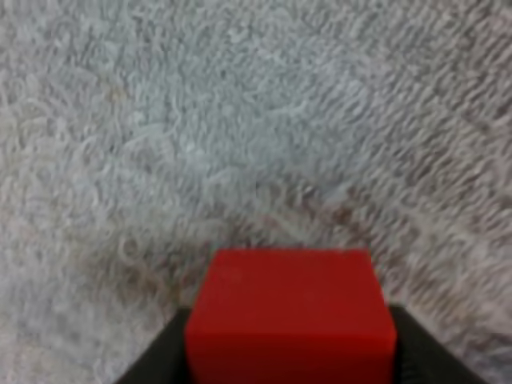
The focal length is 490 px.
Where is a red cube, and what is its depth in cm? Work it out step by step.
Pixel: (282, 316)
Edges: (190, 316), (390, 316)
Size in the image = 390 - 190 = 200 px
Actual size ≈ 3.8 cm
Distance = focal length * actual size / size in the image = 490 * 3.8 / 200 = 9.3 cm
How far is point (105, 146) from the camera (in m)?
0.123
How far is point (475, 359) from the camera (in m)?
0.125
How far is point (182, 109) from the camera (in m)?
0.117
